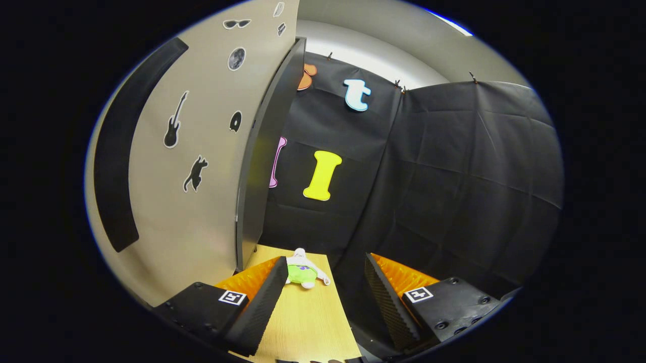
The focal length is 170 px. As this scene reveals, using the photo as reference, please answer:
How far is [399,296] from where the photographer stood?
66mm

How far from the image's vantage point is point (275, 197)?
82.9 centimetres

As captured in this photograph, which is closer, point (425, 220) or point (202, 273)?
point (202, 273)

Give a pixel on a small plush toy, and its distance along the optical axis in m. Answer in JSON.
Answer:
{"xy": [302, 270], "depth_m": 0.469}

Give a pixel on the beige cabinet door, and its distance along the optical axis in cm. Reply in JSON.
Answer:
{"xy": [202, 151], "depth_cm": 15.0}

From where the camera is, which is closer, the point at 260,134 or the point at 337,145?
the point at 260,134

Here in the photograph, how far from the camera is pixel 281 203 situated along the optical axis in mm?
845

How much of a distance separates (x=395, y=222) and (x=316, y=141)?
2.065ft

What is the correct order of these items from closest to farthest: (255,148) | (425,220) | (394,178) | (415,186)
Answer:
1. (255,148)
2. (425,220)
3. (415,186)
4. (394,178)

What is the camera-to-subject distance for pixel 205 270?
0.567 feet

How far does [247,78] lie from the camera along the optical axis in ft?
0.601

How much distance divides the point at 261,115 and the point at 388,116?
0.853m

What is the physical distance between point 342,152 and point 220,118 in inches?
29.19

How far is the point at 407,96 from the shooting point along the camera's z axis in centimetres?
81.3

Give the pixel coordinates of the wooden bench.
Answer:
[307, 323]

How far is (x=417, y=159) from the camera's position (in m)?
0.722

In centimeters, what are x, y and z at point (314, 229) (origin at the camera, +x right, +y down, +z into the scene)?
(-5.4, 30.1, 93.3)

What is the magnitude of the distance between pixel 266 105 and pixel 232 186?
20.8 cm

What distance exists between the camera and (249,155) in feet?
1.018

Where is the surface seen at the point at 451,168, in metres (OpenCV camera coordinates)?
(0.558, -0.083, 0.545)
